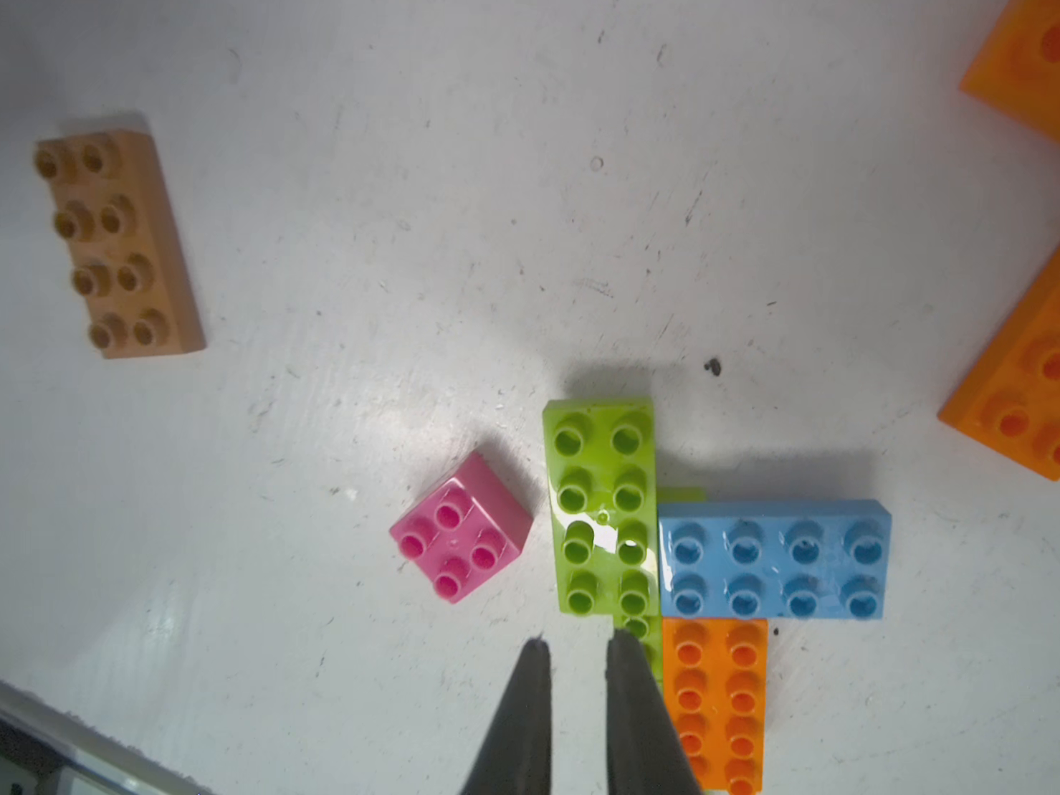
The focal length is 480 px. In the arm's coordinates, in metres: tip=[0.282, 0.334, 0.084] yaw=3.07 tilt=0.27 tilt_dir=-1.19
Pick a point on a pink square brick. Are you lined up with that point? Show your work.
Pink square brick: pixel (461, 528)
Where the gripper would land: (565, 516)
Error right in the image ≈ -0.032 m
Error up in the image ≈ -0.005 m
Image right, in the arm's axes = (cos(yaw), sin(yaw)) = (cos(3.07), sin(3.07)) = (-0.997, 0.072)
Image up, in the arm's axes = (-sin(yaw), cos(yaw)) = (-0.072, -0.997)
Move = error right × image right + error up × image up = -0.032 × (-0.997, 0.072) + (-0.005) × (-0.072, -0.997) = (0.032, 0.003) m
New position = tip + move = (0.282, 0.334) + (0.032, 0.003) = (0.314, 0.337) m
Distance to move = √(0.032² + 0.003²) = 0.032 m
Lined up (within 0.02 m)? 0.032 ≥ 0.02, so no
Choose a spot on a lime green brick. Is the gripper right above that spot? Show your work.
Lime green brick: pixel (600, 509)
Where the gripper would land: (565, 516)
Error right in the image ≈ 0.011 m
Error up in the image ≈ 0.003 m
Image right, in the arm's axes = (cos(yaw), sin(yaw)) = (cos(3.07), sin(3.07)) = (-0.997, 0.072)
Image up, in the arm's axes = (-sin(yaw), cos(yaw)) = (-0.072, -0.997)
Move = error right × image right + error up × image up = 0.011 × (-0.997, 0.072) + 0.003 × (-0.072, -0.997) = (-0.011, -0.002) m
New position = tip + move = (0.282, 0.334) + (-0.011, -0.002) = (0.271, 0.332) m
Distance to move = √((-0.011)² + (-0.002)²) = 0.011 m
Lined up (within 0.02 m)? 0.011 < 0.02, so yes
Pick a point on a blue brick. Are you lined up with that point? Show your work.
Blue brick: pixel (772, 560)
Where the gripper would land: (565, 516)
Error right in the image ≈ 0.061 m
Error up in the image ≈ -0.009 m
Image right, in the arm's axes = (cos(yaw), sin(yaw)) = (cos(3.07), sin(3.07)) = (-0.997, 0.072)
Image up, in the arm's axes = (-sin(yaw), cos(yaw)) = (-0.072, -0.997)
Move = error right × image right + error up × image up = 0.061 × (-0.997, 0.072) + (-0.009) × (-0.072, -0.997) = (-0.060, 0.013) m
New position = tip + move = (0.282, 0.334) + (-0.060, 0.013) = (0.222, 0.347) m
Distance to move = √((-0.060)² + 0.013²) = 0.061 m
Lined up (within 0.02 m)? 0.061 ≥ 0.02, so no
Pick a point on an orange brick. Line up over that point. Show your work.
Orange brick: pixel (715, 695)
Where the gripper would land: (565, 516)
Error right in the image ≈ 0.051 m
Error up in the image ≈ -0.059 m
Image right, in the arm's axes = (cos(yaw), sin(yaw)) = (cos(3.07), sin(3.07)) = (-0.997, 0.072)
Image up, in the arm's axes = (-sin(yaw), cos(yaw)) = (-0.072, -0.997)
Move = error right × image right + error up × image up = 0.051 × (-0.997, 0.072) + (-0.059) × (-0.072, -0.997) = (-0.047, 0.062) m
New position = tip + move = (0.282, 0.334) + (-0.047, 0.062) = (0.235, 0.396) m
Distance to move = √((-0.047)² + 0.062²) = 0.078 m
Lined up before the move (within 0.02 m)? 0.078 ≥ 0.02, so no
